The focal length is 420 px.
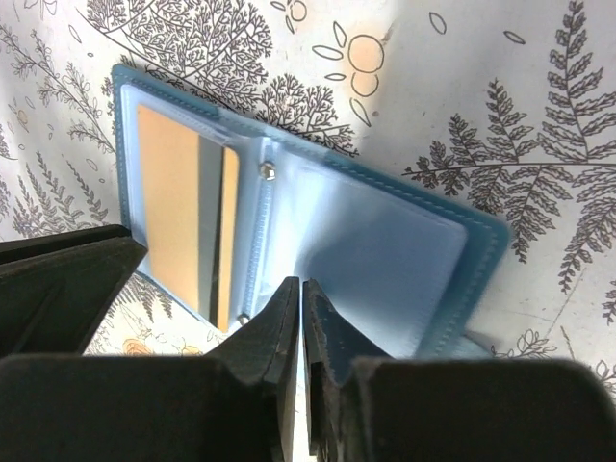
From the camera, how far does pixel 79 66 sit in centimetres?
18.2

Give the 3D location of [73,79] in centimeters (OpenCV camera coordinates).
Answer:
(-10.6, -6.9, 18.7)

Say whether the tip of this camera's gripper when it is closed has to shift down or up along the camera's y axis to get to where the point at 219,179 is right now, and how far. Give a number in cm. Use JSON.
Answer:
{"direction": "up", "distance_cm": 3.8}

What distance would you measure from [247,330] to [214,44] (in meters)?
0.099

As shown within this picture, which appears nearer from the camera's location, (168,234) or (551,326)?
(551,326)

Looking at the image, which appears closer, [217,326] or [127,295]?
[217,326]

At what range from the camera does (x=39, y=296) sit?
0.554ft

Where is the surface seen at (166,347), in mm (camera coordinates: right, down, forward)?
(-80, 66, 234)

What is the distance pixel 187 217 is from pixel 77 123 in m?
0.085

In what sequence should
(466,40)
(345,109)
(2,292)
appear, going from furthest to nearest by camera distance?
(2,292), (345,109), (466,40)

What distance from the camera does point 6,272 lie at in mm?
158

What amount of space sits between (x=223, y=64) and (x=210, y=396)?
0.131 metres

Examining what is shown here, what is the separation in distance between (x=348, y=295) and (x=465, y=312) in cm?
3.8

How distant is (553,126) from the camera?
3.87 inches

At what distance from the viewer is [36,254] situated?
17.9 cm

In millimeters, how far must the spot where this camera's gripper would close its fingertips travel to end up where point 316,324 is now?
50

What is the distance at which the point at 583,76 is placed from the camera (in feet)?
0.302

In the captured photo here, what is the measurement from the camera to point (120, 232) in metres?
0.197

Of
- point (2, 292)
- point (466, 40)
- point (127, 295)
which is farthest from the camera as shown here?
point (127, 295)

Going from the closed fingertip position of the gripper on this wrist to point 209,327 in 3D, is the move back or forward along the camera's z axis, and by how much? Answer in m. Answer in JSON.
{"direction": "forward", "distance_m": 0.054}

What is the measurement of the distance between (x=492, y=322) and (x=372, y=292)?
0.121 ft

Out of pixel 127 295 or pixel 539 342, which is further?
pixel 127 295

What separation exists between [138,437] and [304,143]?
11.5 cm

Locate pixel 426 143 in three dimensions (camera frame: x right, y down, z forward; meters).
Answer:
(0.033, -0.024, 0.115)

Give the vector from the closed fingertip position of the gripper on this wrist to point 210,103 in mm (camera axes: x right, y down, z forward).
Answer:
(-33, -66, 1)

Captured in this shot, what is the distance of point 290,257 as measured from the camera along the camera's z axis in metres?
0.153

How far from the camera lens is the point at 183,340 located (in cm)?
22.1
